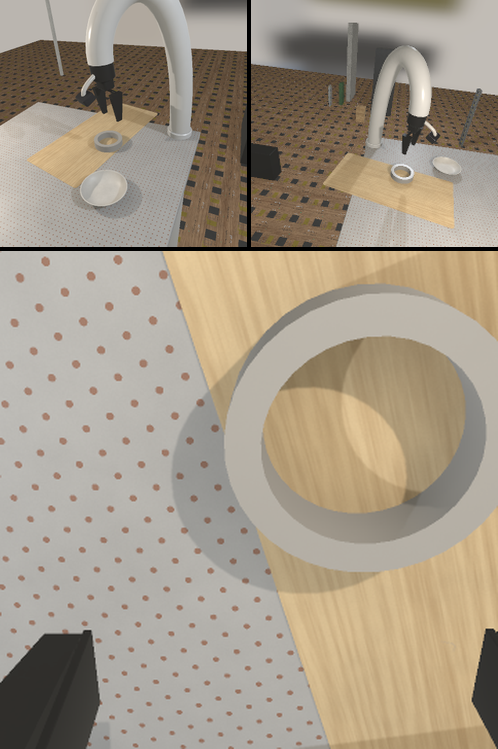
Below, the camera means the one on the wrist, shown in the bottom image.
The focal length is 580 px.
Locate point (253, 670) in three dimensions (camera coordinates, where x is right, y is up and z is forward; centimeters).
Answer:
(0.2, -8.3, 27.9)

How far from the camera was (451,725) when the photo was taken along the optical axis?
0.288 meters

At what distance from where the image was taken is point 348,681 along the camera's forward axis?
0.914 ft

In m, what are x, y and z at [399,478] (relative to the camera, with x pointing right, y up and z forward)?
(0.059, 0.008, 0.229)

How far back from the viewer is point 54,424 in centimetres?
22.6

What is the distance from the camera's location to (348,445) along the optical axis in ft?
0.733

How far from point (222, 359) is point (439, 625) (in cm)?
15.2

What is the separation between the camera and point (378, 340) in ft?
0.673

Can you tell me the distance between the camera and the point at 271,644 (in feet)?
0.890

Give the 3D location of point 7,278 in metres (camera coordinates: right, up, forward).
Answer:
(-0.085, 0.078, 0.202)

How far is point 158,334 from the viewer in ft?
0.684

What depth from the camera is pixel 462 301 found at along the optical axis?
0.198 metres

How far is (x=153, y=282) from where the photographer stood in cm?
20.0
